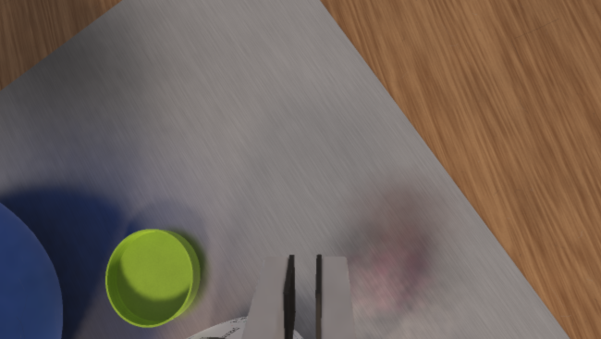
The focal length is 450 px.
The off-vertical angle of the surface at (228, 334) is 1°.
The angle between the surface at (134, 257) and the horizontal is 0°.
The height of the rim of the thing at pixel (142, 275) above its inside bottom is 0.8 centimetres.
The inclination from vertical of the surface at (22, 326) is 9°.
